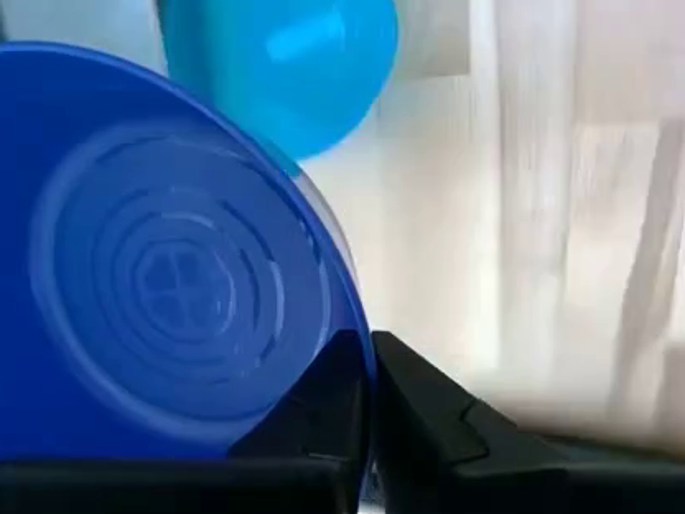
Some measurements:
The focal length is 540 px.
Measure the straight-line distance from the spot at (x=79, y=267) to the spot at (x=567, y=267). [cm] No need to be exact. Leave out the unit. 22
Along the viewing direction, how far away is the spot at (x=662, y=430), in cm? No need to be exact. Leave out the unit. 28
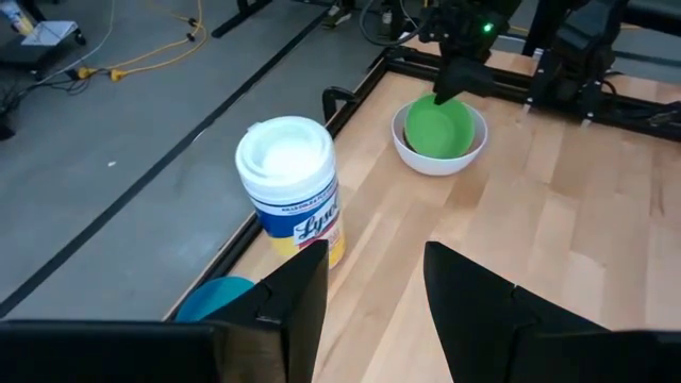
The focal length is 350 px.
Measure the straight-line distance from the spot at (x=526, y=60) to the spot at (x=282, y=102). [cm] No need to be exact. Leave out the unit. 159
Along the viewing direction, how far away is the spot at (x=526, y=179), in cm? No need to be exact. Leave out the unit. 58
